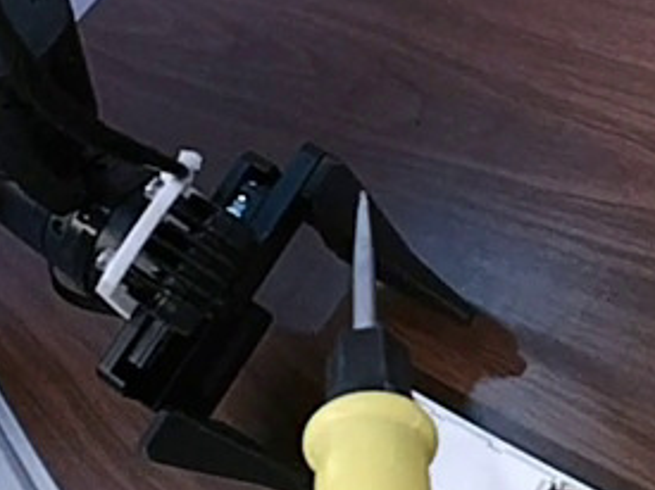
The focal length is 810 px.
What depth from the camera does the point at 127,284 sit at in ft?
0.876

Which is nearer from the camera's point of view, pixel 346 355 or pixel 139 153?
pixel 346 355

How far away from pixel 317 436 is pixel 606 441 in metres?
0.192

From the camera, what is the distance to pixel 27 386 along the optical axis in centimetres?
46.0

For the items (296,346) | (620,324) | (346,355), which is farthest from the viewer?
(296,346)

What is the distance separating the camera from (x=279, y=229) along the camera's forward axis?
0.288 m

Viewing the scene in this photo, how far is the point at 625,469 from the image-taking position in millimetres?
259

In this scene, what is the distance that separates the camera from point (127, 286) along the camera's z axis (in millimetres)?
267

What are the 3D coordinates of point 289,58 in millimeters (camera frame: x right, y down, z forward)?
(-24, -115, 491)

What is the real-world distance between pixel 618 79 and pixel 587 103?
0.72 inches

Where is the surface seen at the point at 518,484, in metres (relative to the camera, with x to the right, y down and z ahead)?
(0.061, 0.080, 0.254)

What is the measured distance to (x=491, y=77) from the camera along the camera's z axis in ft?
1.275

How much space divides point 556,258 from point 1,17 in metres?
0.226

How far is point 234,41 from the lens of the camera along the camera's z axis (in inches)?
21.19

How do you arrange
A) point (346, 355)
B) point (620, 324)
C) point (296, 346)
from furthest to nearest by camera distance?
point (296, 346)
point (620, 324)
point (346, 355)

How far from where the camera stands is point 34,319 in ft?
1.610

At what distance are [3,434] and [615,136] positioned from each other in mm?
373

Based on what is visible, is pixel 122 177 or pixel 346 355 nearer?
pixel 346 355

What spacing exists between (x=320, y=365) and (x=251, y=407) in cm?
3.9

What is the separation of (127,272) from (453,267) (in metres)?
0.142

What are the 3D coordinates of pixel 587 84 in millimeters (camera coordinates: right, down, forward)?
(119, -72, 353)

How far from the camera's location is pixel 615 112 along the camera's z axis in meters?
0.337
